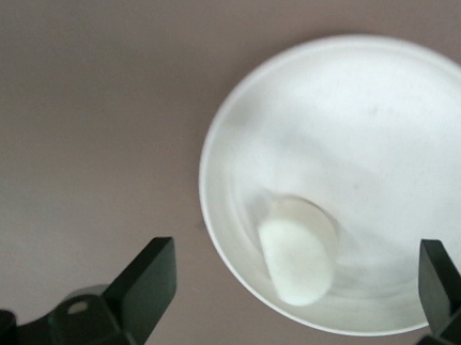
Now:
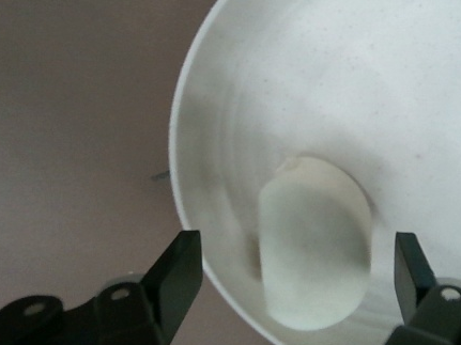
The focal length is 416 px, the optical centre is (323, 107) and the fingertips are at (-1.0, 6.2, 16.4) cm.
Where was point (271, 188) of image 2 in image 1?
[268, 224]
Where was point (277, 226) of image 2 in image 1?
[274, 247]
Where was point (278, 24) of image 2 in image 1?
[253, 121]
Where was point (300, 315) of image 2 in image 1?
[296, 296]
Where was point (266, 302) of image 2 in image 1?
[276, 291]
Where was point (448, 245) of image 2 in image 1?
[389, 238]
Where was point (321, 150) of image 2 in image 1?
[295, 192]
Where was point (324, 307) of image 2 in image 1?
[310, 289]
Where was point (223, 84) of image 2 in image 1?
[227, 164]
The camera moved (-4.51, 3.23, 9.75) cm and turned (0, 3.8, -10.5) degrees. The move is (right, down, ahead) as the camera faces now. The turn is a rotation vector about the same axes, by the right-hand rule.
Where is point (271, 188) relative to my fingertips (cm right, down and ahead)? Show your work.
Match in image 1: (268, 224)
Lens distortion: small
Corrected for the turn = (268, 224) rotated by (0, -3.8, 10.5) degrees = (219, 211)
Shift in x = 219 − 271 = -52 px
Pixels from centre = 219 − 323 = -104 px
Depth = (focal length × move right − pixels from centre × move ahead) / shift = (416 × (-4.51) − (-104) × 9.75) / (-52) = (-1876.16 − (-1014)) / (-52) = -862.16 / (-52) = 16.6 cm
Right of the camera = (x − centre x) × depth / focal length = (271 − 323) × 16.6 / 416 = -2.1 cm
Down from the camera = (y − centre y) × depth / focal length = (188 − 107) × 16.6 / 416 = 3.2 cm
From the fingertips = (right, down, depth) − fingertips = (-2.1, 3.2, 16.6) − (-1.0, 6.2, 16.4) = (-1.1, -3.0, 0.2) cm
Between the fingers? no
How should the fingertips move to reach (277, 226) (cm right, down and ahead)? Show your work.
Match in image 1: (274, 247)
Lens distortion: small
Corrected for the turn = (274, 247) rotated by (0, -3.8, 10.5) degrees = (221, 235)
Shift in x = 221 − 277 = -56 px
Pixels from centre = 221 − 323 = -102 px
Depth = (focal length × move right − pixels from centre × move ahead) / shift = (416 × (-4.51) − (-102) × 9.75) / (-56) = (-1876.16 − (-994.5)) / (-56) = -881.66 / (-56) = 15.7 cm
Right of the camera = (x − centre x) × depth / focal length = (277 − 323) × 15.7 / 416 = -1.7 cm
Down from the camera = (y − centre y) × depth / focal length = (226 − 107) × 15.7 / 416 = 4.5 cm
From the fingertips = (right, down, depth) − fingertips = (-1.7, 4.5, 15.7) − (-1.0, 6.2, 16.4) = (-0.7, -1.7, -0.7) cm
Between the fingers? maybe
